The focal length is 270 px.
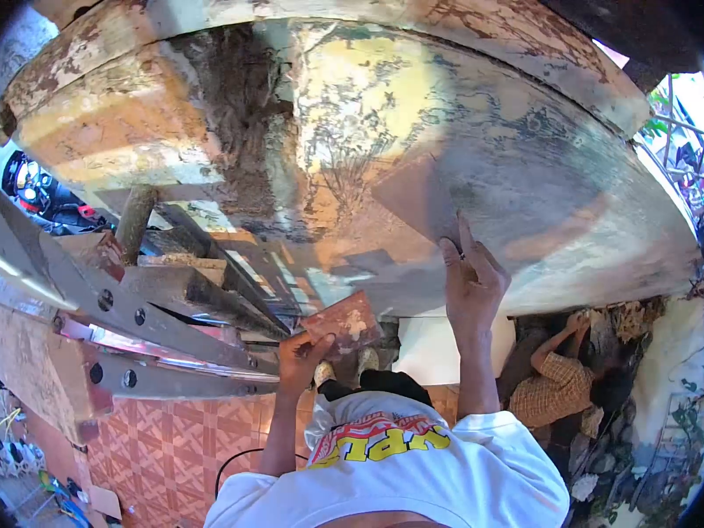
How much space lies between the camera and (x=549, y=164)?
22.6 cm

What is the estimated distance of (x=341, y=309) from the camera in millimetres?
392

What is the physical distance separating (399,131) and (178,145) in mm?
216

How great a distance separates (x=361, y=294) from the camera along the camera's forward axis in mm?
393

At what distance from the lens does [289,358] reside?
39.9 centimetres

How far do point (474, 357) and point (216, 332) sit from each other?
15.27 inches

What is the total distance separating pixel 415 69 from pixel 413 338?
153.4 centimetres

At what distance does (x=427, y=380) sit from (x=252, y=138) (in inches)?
59.20

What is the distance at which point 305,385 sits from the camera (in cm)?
40.7

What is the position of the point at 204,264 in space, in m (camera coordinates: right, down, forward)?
(-0.248, -0.001, 0.408)

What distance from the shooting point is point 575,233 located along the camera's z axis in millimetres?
378

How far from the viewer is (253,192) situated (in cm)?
33.1

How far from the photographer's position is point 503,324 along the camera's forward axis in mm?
1441

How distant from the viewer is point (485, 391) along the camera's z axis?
324 mm

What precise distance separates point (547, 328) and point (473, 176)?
197.7 centimetres

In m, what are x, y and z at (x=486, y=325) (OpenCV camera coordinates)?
(0.161, 0.072, 0.289)

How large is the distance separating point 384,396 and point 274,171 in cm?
54.5

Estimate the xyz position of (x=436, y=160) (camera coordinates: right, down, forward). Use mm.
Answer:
(86, -104, 249)
